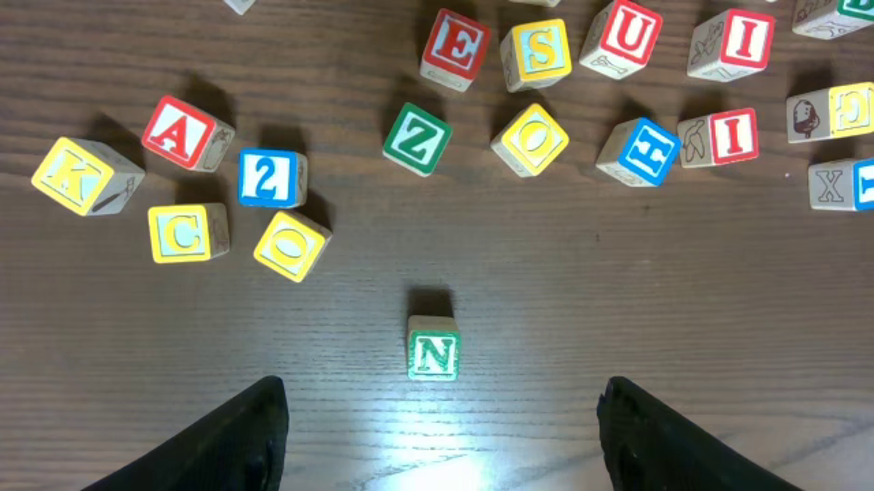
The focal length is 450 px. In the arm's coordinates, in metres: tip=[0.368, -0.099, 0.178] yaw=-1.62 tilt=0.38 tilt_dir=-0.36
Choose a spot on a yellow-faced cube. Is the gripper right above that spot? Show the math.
Yellow-faced cube: at (295, 239)
Spot straight below the gripper: (401, 272)
Error right in the image ~ -0.058 m
Error up in the image ~ 0.023 m
Image right, in the arm's axes = (cos(yaw), sin(yaw)) = (cos(-1.62), sin(-1.62)) = (-0.049, -0.999)
Image up, in the arm's axes = (-sin(yaw), cos(yaw)) = (0.999, -0.049)
Move = error right * image right + error up * image up = -0.058 * (-0.049, -0.999) + 0.023 * (0.999, -0.049) = (0.026, 0.057) m
Goal = tip + move = (0.368, -0.099) + (0.026, 0.057) = (0.394, -0.042) m
Length of the move = sqrt(0.026**2 + 0.057**2) = 0.063 m
Lined up (within 0.02 m)? 0.063 >= 0.02, so no
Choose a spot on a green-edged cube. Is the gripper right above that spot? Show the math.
Green-edged cube: at (417, 142)
Spot straight below the gripper: (401, 272)
Error right in the image ~ 0.007 m
Error up in the image ~ 0.076 m
Image right, in the arm's axes = (cos(yaw), sin(yaw)) = (cos(-1.62), sin(-1.62)) = (-0.049, -0.999)
Image up, in the arm's axes = (-sin(yaw), cos(yaw)) = (0.999, -0.049)
Move = error right * image right + error up * image up = 0.007 * (-0.049, -0.999) + 0.076 * (0.999, -0.049) = (0.076, -0.011) m
Goal = tip + move = (0.368, -0.099) + (0.076, -0.011) = (0.444, -0.110) m
Length of the move = sqrt(0.076**2 + (-0.011)**2) = 0.077 m
Lined up (within 0.02 m)? 0.077 >= 0.02, so no
